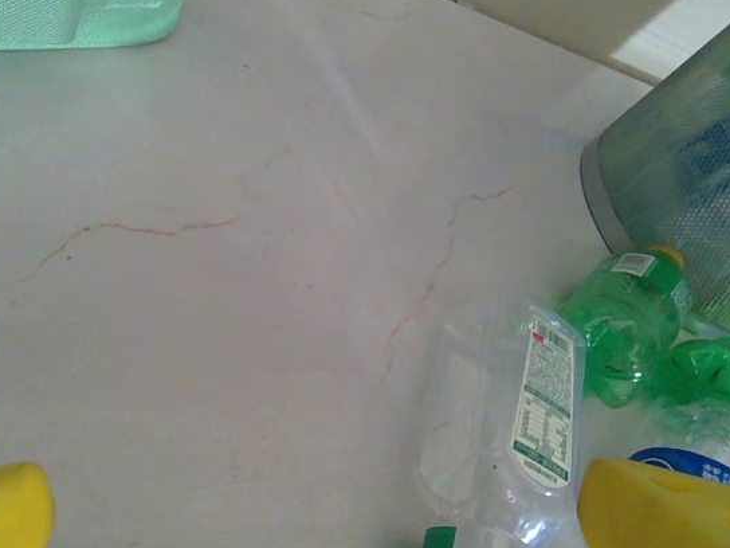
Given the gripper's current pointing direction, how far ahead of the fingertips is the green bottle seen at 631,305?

19.2 centimetres

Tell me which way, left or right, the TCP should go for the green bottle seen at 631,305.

right

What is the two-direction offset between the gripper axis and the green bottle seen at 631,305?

right: 17.9 centimetres and down: 6.1 centimetres

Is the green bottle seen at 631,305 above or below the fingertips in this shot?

above

